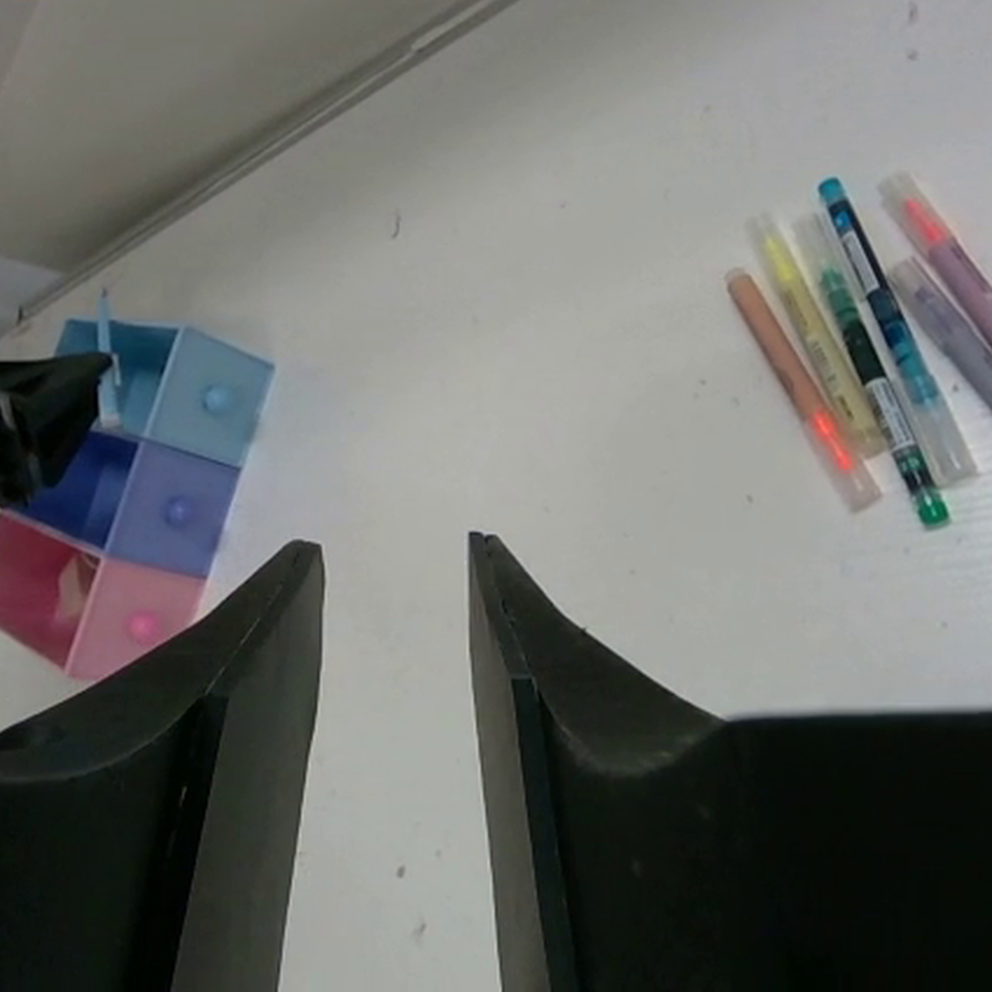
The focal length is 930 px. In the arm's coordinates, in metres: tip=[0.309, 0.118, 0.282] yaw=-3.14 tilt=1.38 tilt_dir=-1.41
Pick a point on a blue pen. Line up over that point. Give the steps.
Blue pen: at (939, 432)
Where the gripper would land: (877, 729)
Offset right in the picture: about 0.045 m
Offset up in the picture: about 0.101 m
Picture right, in the arm's axes = (cos(yaw), sin(yaw)) = (cos(-3.14), sin(-3.14)) = (-1.000, -0.002)
Picture up, in the arm's axes = (-sin(yaw), cos(yaw)) = (0.002, -1.000)
Move = offset right * picture right + offset up * picture up = 0.045 * (-1.000, -0.002) + 0.101 * (0.002, -1.000) = (-0.045, -0.101) m
Target = tip + move = (0.309, 0.118) + (-0.045, -0.101) = (0.264, 0.017) m
Length of the move = sqrt((-0.045)^2 + (-0.101)^2) = 0.111 m
Lined up before moving (within 0.02 m)? 0.111 >= 0.02, so no
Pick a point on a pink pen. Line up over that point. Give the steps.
Pink pen: at (906, 204)
Where the gripper would land: (877, 729)
Offset right in the picture: about 0.057 m
Offset up in the picture: about 0.198 m
Picture right, in the arm's axes = (cos(yaw), sin(yaw)) = (cos(-3.14), sin(-3.14)) = (-1.000, -0.002)
Picture up, in the arm's axes = (-sin(yaw), cos(yaw)) = (0.002, -1.000)
Move = offset right * picture right + offset up * picture up = 0.057 * (-1.000, -0.002) + 0.198 * (0.002, -1.000) = (-0.057, -0.198) m
Target = tip + move = (0.309, 0.118) + (-0.057, -0.198) = (0.252, -0.080) m
Length of the move = sqrt((-0.057)^2 + (-0.198)^2) = 0.206 m
Lined up before moving (within 0.02 m)? 0.206 >= 0.02, so no
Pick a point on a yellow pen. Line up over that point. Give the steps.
Yellow pen: at (825, 351)
Where the gripper would land: (877, 729)
Offset right in the picture: about 0.013 m (measured parallel to the ground, though from here the point appears left of the landing spot)
Offset up in the picture: about 0.146 m
Picture right, in the arm's axes = (cos(yaw), sin(yaw)) = (cos(-3.14), sin(-3.14)) = (-1.000, -0.002)
Picture up, in the arm's axes = (-sin(yaw), cos(yaw)) = (0.002, -1.000)
Move = offset right * picture right + offset up * picture up = 0.013 * (-1.000, -0.002) + 0.146 * (0.002, -1.000) = (-0.013, -0.146) m
Target = tip + move = (0.309, 0.118) + (-0.013, -0.146) = (0.296, -0.028) m
Length of the move = sqrt((-0.013)^2 + (-0.146)^2) = 0.147 m
Lined up before moving (within 0.02 m)? 0.147 >= 0.02, so no
